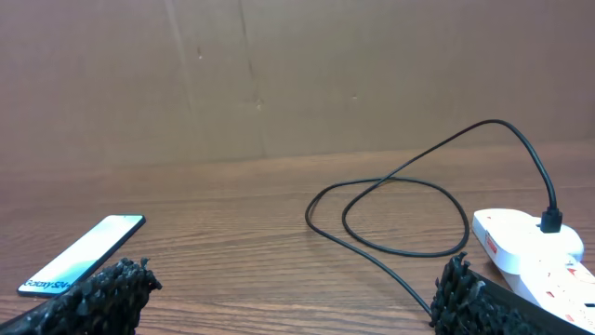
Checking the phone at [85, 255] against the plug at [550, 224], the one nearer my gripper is the plug.
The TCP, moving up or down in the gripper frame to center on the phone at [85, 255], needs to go 210 mm down.
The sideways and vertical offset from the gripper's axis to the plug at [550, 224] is 230 mm right and 88 mm down.
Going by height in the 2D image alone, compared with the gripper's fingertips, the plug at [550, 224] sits higher.
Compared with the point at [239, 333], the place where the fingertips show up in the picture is higher.
